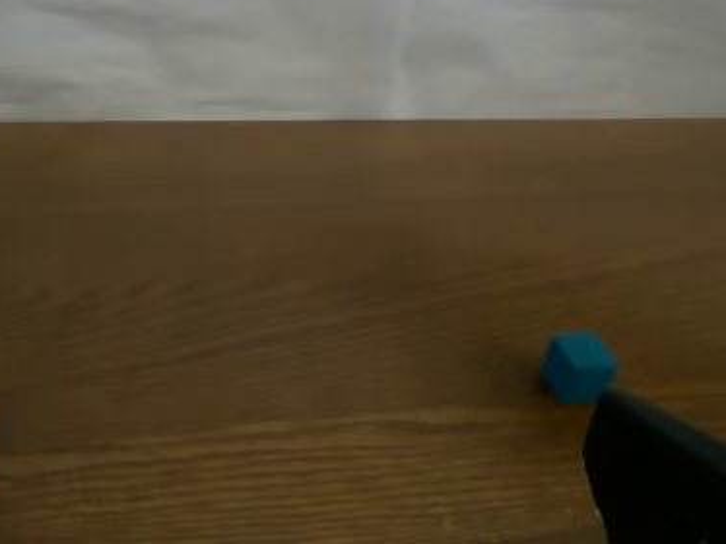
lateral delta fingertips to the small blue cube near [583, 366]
right: 0.149 metres
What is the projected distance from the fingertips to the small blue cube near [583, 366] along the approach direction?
around 0.195 metres
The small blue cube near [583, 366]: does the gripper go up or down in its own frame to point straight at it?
down
